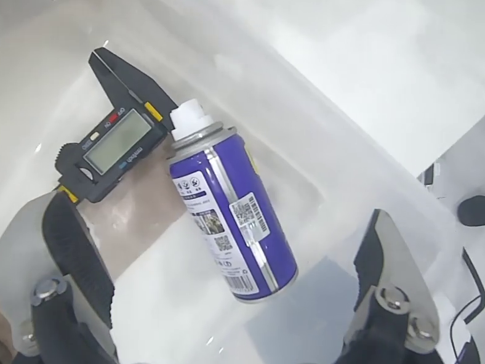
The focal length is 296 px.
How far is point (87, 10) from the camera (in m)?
0.166
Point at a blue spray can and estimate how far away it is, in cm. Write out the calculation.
Location: (230, 213)
Edges: (182, 103), (268, 296)
Apparent size = √((268 - 182)² + (296 - 103)²) = 211 px
Physical size ≈ 11.2 cm
Depth = focal length · physical size / apparent size = 296 · 11.2 / 211 = 15.7 cm
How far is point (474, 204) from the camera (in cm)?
100.5
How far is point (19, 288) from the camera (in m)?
0.088
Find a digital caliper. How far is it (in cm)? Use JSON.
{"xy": [116, 154], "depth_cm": 16.6}
